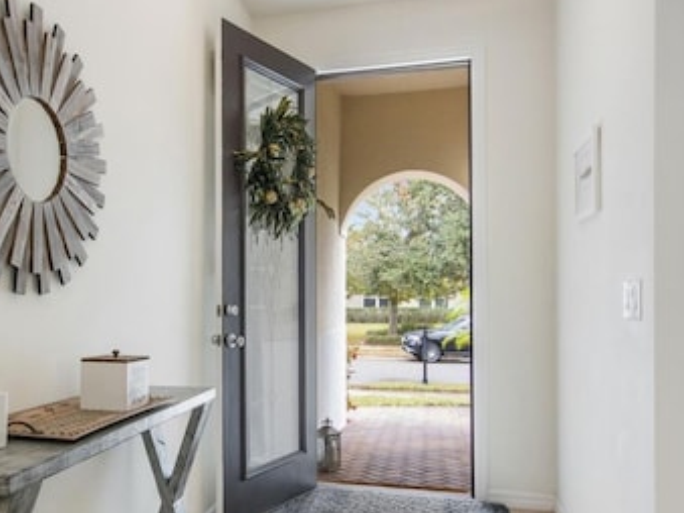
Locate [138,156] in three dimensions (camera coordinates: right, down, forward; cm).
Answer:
(-76, -37, 227)

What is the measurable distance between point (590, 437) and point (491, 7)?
2.24 metres

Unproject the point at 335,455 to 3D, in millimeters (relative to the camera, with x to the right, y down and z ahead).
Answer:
(-48, 1270, 3911)

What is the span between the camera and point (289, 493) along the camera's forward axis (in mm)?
3193

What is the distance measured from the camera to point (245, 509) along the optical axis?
2.84 metres

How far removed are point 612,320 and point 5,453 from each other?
1965mm

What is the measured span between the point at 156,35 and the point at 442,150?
160 inches

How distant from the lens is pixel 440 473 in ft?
12.8

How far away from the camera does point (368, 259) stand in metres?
11.1

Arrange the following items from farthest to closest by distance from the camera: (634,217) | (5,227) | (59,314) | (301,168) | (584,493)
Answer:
(301,168)
(584,493)
(634,217)
(59,314)
(5,227)

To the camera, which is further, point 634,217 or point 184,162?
point 184,162

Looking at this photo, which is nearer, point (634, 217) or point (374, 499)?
point (634, 217)

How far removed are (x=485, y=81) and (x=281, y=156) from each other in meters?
1.21

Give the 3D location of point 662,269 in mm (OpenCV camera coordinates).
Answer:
(852, 45, 1843)

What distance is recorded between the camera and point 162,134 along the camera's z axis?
2.49 meters

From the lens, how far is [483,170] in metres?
3.50

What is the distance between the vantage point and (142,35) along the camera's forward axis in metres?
2.33

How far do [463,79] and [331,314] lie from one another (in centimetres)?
242

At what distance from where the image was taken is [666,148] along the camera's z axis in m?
1.86

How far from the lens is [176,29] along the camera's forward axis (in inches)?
105

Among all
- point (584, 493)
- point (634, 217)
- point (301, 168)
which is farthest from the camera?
point (301, 168)

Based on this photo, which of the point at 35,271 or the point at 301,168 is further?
the point at 301,168

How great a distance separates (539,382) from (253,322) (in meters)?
1.53
